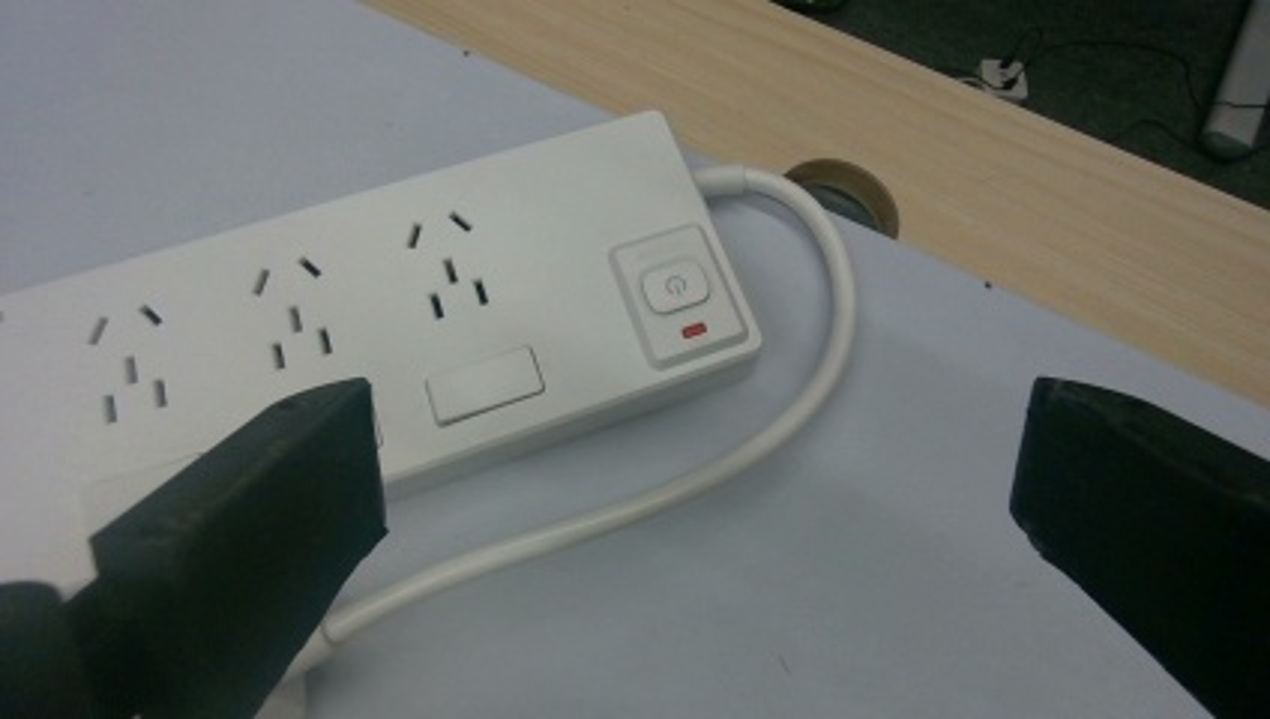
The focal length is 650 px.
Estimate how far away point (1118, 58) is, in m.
1.04
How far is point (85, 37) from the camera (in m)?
0.24
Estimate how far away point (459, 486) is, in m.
0.19
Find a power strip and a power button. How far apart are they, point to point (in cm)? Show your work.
Power strip: at (513, 286), depth ≈ 18.3 cm
Power button: at (675, 286), depth ≈ 18.2 cm
Offset across the image ≈ 4.5 cm
Depth offset = 18.3 - 18.2 = 0.1 cm
Straight-line distance = sqrt(offset across the image^2 + depth offset^2) = sqrt(4.5^2 + 0.1^2) = 4.5 cm
